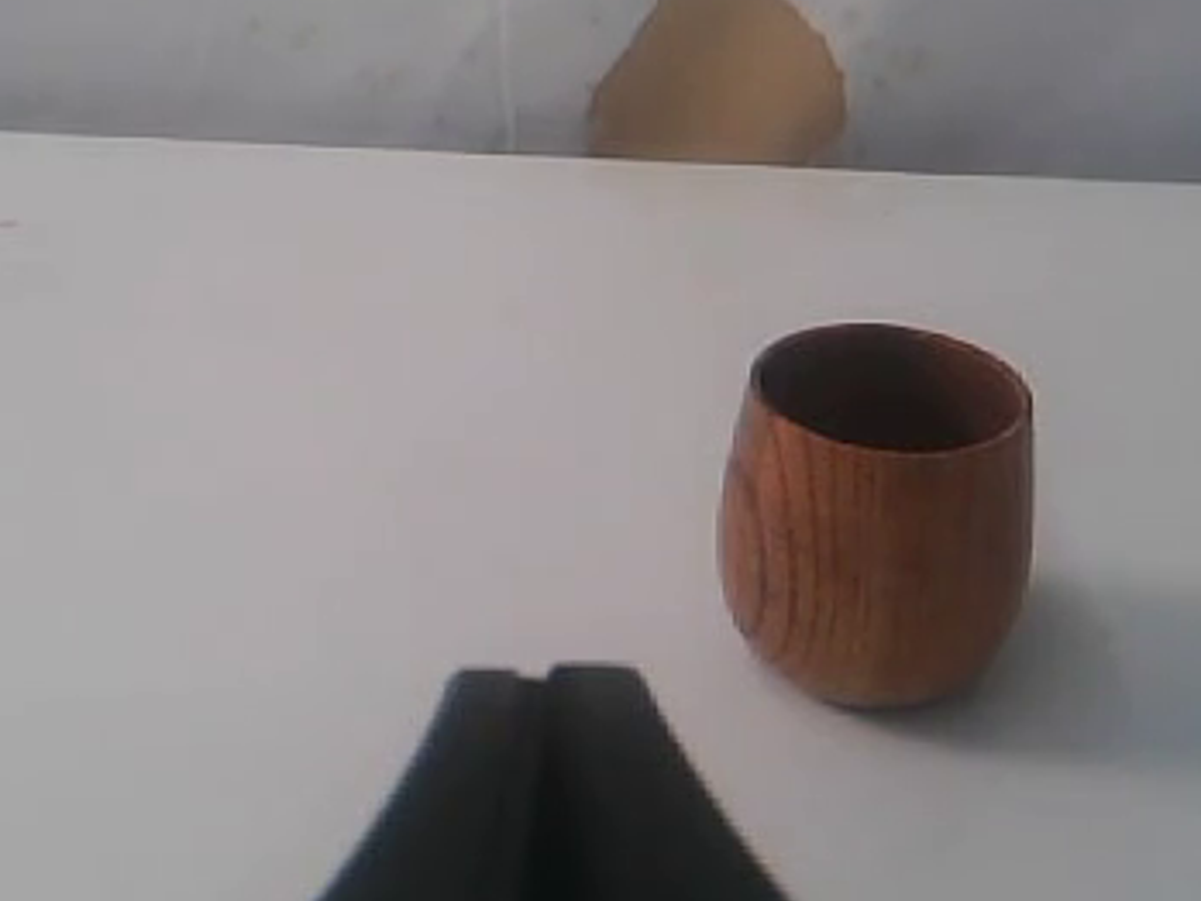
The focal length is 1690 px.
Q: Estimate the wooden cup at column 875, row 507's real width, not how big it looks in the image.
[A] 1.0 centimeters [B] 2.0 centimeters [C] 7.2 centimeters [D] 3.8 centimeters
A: [C] 7.2 centimeters
